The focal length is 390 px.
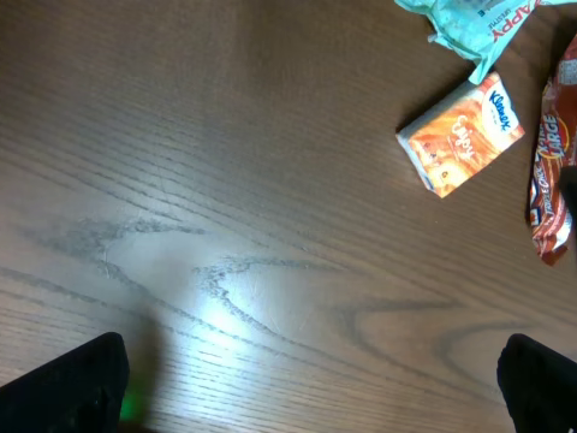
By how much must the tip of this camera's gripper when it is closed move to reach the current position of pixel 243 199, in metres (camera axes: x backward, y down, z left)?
(-0.186, -0.046, 0.036)

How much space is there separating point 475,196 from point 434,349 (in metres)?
0.141

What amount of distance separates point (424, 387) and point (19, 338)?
335 millimetres

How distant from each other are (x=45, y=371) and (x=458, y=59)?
0.287m

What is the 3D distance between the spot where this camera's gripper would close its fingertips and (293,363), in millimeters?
250

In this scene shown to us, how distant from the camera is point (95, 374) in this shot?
86 millimetres

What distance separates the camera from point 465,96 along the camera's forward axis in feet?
0.800

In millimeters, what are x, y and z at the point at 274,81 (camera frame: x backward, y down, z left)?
(-259, -89, 9)

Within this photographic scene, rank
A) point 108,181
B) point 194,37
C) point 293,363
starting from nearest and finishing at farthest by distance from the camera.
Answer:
point 194,37
point 108,181
point 293,363

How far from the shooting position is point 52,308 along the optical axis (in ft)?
0.958

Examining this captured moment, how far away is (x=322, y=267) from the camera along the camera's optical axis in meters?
0.304

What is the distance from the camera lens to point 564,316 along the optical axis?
0.343 m

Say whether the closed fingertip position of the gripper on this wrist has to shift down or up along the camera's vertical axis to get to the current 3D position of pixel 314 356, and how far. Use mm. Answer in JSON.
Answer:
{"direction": "down", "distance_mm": 84}

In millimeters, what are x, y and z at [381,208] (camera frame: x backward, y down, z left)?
(-293, -6, -71)

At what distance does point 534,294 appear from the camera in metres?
0.331

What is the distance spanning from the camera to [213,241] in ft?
0.947

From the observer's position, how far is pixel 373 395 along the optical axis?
0.347 m

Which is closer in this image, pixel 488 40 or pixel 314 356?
pixel 488 40

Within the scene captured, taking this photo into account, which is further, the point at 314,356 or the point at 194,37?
the point at 314,356

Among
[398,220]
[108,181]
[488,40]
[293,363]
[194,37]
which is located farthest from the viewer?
[293,363]

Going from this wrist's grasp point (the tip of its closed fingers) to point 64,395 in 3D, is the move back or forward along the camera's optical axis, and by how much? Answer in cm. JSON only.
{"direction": "back", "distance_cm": 1.9}

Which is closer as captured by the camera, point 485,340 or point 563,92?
point 563,92

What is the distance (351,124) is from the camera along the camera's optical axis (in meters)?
0.272

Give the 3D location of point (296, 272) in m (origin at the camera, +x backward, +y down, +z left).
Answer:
(-0.302, 0.043, -0.006)

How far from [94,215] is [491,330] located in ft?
1.106

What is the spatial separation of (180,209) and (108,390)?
197 millimetres

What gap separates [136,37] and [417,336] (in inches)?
12.18
